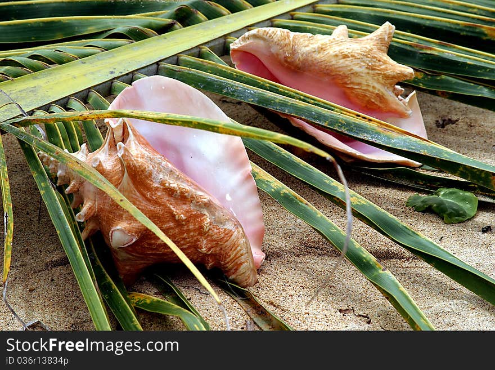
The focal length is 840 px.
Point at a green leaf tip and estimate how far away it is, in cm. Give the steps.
Position in the image: (447, 204)
Edges: (407, 200), (477, 206)
Apparent size = √((477 − 407)² + (206 − 200)²) = 70 px
Real size ≈ 6.8 cm
Depth = focal length × real size ÷ apparent size = 840 × 6.8 ÷ 70 = 81.6 cm
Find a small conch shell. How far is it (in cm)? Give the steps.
Position in the image: (159, 205)
Edges: (39, 153), (257, 278)
Apparent size = √((257 − 39)² + (278 − 153)²) = 251 px
Real size ≈ 20.2 cm
Depth = focal length × real size ÷ apparent size = 840 × 20.2 ÷ 251 = 67.6 cm
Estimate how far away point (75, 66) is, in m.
0.840
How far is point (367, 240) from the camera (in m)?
0.787
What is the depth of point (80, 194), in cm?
67.8
